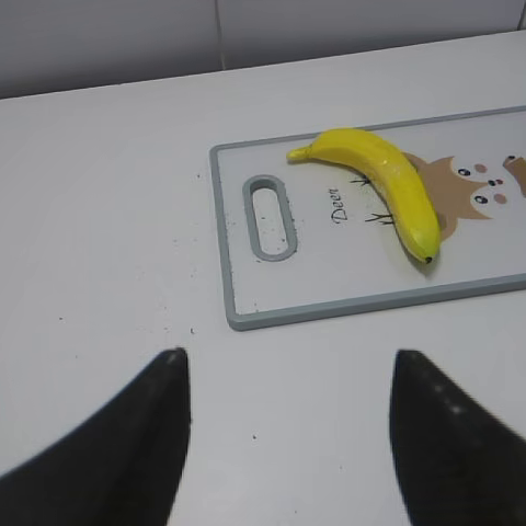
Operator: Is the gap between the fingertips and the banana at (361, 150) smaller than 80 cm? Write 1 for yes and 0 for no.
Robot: 1
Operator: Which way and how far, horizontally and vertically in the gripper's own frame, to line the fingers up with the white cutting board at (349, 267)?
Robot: 5.4 cm right, then 10.2 cm down.
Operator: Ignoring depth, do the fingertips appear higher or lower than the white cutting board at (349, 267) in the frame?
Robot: Lower.
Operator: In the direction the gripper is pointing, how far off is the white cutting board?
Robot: 31.0 cm.
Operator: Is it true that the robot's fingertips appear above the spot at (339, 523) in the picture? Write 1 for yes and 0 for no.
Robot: 1.
